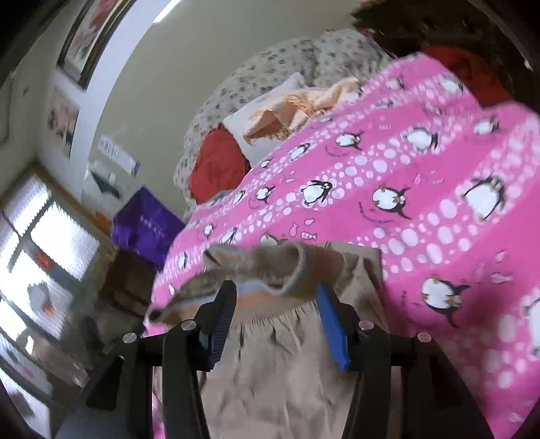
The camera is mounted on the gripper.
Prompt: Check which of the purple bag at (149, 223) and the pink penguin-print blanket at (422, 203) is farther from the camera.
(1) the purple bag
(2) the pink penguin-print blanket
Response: 1

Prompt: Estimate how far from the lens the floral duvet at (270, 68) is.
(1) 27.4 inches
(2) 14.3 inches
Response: 1

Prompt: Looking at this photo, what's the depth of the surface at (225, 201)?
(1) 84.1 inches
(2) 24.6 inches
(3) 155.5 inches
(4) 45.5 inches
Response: 2

